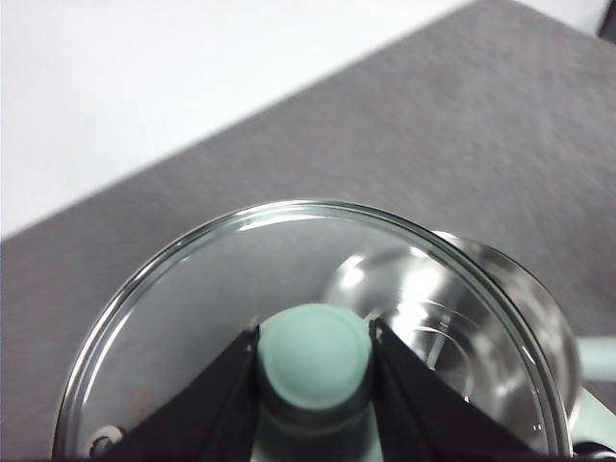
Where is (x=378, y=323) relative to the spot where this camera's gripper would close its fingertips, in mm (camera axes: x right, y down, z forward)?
(16, -5, -7)

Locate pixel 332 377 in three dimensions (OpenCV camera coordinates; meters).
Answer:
(0.004, 0.034, 0.103)

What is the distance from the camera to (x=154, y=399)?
5.68 inches

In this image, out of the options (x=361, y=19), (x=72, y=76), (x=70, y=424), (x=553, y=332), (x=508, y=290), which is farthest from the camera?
(x=361, y=19)

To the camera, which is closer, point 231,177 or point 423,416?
point 423,416

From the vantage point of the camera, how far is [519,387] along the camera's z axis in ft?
0.47

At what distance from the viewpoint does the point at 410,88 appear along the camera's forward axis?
0.65 metres

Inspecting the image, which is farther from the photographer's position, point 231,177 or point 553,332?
point 231,177

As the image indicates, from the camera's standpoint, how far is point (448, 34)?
0.73 m

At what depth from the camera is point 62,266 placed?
0.48 metres

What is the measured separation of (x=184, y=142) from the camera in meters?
0.58

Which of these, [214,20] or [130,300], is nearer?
[130,300]

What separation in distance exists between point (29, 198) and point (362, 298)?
0.47 metres

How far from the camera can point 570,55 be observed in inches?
27.35

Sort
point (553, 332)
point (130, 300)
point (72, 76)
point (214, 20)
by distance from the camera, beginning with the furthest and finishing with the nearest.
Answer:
point (214, 20), point (72, 76), point (553, 332), point (130, 300)

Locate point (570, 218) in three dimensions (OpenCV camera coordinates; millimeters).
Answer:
(290, -14, 500)

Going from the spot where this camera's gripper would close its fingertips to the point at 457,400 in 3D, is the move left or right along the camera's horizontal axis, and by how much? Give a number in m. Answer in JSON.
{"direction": "right", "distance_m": 0.025}

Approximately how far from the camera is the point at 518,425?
140mm

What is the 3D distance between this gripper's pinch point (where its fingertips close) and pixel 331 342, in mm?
16

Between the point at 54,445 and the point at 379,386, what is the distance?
10.5 cm

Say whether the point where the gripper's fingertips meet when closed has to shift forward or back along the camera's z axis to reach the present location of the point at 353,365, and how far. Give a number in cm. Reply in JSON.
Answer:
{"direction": "back", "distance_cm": 1.9}

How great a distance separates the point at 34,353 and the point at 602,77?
81.9 cm

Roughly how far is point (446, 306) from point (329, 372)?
0.07m

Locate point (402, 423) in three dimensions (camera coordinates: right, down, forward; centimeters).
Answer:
(1.7, 3.8, 8.6)

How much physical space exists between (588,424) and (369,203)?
29.7cm

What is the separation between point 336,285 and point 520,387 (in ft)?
0.24

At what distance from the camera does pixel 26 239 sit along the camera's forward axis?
497 millimetres
